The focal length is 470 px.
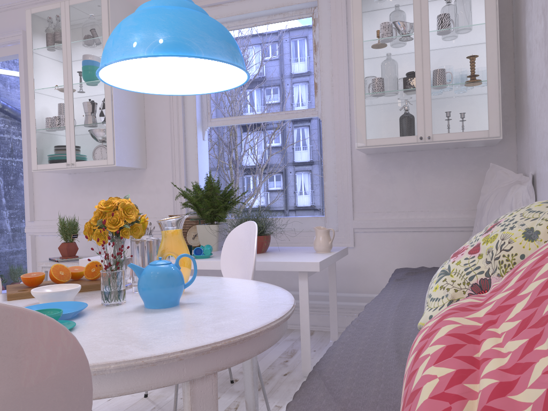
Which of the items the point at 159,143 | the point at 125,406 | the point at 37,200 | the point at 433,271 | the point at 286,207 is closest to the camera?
the point at 125,406

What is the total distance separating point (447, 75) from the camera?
274 cm

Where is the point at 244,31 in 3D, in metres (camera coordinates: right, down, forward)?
(-0.23, -1.38, 3.75)

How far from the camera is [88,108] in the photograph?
3.61 m

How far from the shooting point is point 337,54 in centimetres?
335

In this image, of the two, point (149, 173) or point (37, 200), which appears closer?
point (149, 173)

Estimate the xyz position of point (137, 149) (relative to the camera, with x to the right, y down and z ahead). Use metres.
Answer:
(-1.09, -0.45, 3.81)

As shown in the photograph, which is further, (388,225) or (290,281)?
(290,281)

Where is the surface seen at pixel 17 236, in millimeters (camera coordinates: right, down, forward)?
(-2791, 335, 5173)

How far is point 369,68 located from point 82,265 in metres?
2.12

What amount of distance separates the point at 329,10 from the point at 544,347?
3.22 metres

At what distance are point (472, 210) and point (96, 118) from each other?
277 centimetres

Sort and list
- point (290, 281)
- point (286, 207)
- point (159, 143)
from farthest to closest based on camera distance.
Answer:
1. point (286, 207)
2. point (159, 143)
3. point (290, 281)

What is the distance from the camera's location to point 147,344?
1.04 meters

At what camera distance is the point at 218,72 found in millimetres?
2018

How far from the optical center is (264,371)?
2609 millimetres

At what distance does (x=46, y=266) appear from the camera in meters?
3.55

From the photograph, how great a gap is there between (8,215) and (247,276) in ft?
13.0

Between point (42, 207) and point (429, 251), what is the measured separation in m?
3.35

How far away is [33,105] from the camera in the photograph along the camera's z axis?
12.5 ft

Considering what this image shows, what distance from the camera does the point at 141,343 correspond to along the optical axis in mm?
1049

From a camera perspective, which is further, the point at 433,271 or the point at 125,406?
the point at 433,271

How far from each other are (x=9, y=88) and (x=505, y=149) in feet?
16.1
